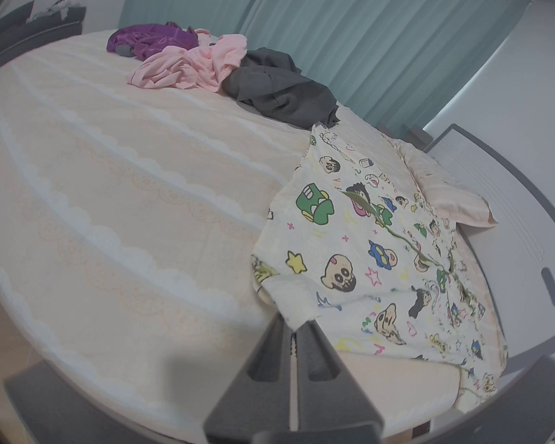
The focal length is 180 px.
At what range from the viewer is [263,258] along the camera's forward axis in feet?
0.446

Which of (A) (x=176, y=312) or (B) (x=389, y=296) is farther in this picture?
(B) (x=389, y=296)

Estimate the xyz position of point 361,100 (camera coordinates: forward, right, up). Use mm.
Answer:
(1222, 684, 1022)

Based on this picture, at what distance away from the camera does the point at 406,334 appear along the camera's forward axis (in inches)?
5.53

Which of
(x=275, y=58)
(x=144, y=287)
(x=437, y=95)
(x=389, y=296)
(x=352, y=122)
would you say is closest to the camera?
(x=144, y=287)

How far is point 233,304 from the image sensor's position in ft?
0.370

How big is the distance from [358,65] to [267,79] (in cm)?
138.3

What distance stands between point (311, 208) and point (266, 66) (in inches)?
11.72

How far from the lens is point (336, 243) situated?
0.579 feet

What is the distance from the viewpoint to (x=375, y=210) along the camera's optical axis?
9.79 inches

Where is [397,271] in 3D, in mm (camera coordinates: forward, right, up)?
(199, 153, -65)

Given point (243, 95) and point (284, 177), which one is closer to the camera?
point (284, 177)

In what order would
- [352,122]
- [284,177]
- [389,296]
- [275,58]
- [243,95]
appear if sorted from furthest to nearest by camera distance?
1. [352,122]
2. [275,58]
3. [243,95]
4. [284,177]
5. [389,296]

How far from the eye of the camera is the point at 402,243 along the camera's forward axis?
245 millimetres

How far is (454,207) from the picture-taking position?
508 millimetres

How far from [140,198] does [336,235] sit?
0.183 m

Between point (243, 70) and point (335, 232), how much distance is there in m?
0.308

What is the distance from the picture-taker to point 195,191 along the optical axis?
0.151 meters

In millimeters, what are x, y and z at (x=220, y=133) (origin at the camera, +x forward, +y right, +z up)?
(215, -75, 114)

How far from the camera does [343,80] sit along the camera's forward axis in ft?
3.734

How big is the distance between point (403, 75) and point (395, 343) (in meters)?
1.781

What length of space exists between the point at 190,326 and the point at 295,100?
368 mm

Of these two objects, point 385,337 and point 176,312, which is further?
point 385,337
